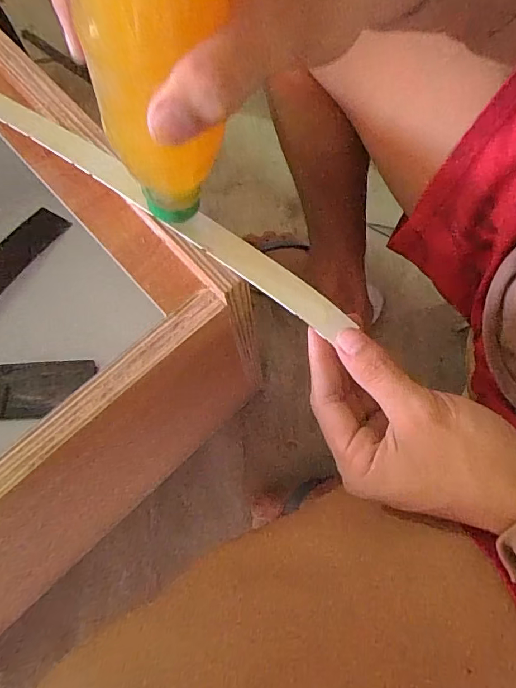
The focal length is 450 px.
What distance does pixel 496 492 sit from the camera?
0.212m

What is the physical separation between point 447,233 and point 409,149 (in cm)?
7.9

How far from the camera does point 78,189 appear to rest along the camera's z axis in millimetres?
311

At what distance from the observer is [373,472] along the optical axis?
233mm

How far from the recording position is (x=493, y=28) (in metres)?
0.217

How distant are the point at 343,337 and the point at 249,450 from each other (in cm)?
41.6

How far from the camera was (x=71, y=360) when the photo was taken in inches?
25.92

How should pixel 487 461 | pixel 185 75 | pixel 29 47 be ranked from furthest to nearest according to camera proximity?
pixel 29 47, pixel 487 461, pixel 185 75

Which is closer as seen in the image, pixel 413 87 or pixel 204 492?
pixel 413 87

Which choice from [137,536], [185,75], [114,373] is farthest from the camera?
[137,536]

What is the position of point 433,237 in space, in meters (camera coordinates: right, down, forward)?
(0.162, -0.098, 0.395)

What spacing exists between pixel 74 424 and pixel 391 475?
0.179m

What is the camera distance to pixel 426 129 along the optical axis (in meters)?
0.333

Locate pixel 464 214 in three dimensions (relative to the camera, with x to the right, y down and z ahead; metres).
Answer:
(0.172, -0.107, 0.352)

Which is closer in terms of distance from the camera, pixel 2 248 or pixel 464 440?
pixel 464 440

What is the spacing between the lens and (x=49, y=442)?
0.882ft

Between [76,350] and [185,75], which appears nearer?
[185,75]

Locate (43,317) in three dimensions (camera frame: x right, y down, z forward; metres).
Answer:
(-0.306, -0.040, 0.669)

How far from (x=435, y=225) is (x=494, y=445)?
23.2 centimetres

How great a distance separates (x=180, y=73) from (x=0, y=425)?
614 mm

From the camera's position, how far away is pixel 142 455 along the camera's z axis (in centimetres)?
63.9

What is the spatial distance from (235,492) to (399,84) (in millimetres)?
511

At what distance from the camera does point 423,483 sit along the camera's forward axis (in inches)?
8.85
